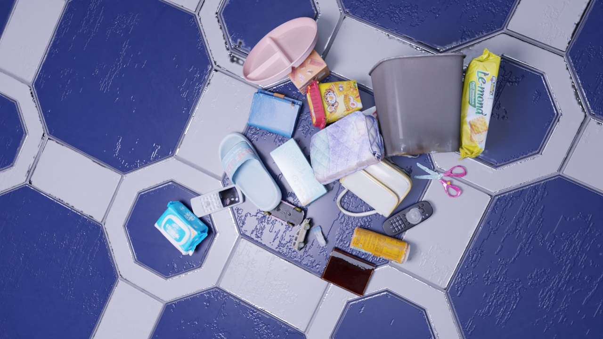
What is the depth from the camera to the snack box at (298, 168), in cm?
115.0
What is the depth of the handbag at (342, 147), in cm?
107.5
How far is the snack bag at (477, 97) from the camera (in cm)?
103.4
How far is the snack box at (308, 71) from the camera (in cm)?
112.9
